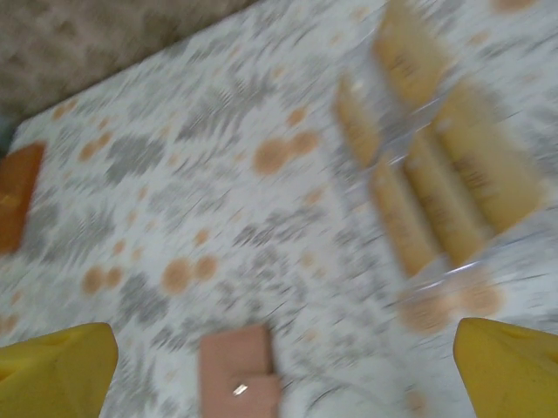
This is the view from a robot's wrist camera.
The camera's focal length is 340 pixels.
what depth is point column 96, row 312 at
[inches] 16.8 inches
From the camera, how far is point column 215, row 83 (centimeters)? 47.6 centimeters
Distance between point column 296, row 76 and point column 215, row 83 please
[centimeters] 12.8 centimeters
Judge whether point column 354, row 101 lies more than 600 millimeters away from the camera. no
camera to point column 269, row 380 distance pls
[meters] 0.279 meters
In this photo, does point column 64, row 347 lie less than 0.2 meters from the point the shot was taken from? yes
